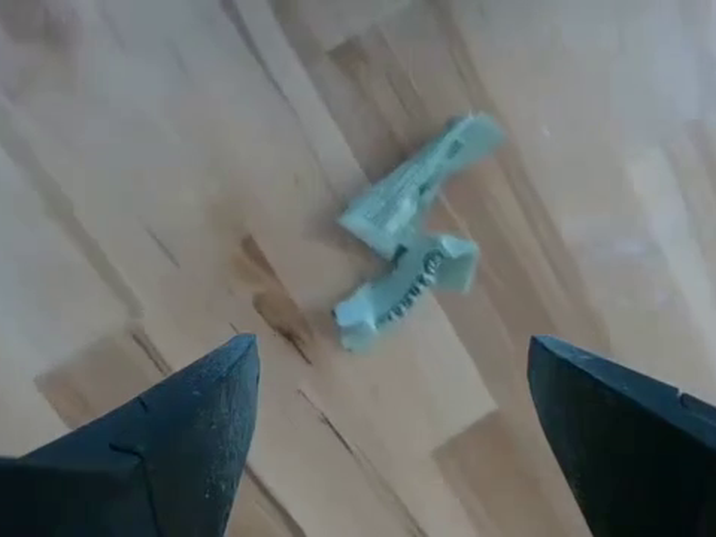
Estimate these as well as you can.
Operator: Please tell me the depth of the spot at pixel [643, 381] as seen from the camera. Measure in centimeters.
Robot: 8.1
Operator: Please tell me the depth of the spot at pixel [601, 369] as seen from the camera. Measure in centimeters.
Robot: 8.6
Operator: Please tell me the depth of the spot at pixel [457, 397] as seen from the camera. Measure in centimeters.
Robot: 18.4
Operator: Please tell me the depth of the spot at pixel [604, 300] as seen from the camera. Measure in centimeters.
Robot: 18.9
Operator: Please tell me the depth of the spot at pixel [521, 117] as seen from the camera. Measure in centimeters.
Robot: 17.5
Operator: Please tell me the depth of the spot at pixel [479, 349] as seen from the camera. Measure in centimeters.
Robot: 18.3
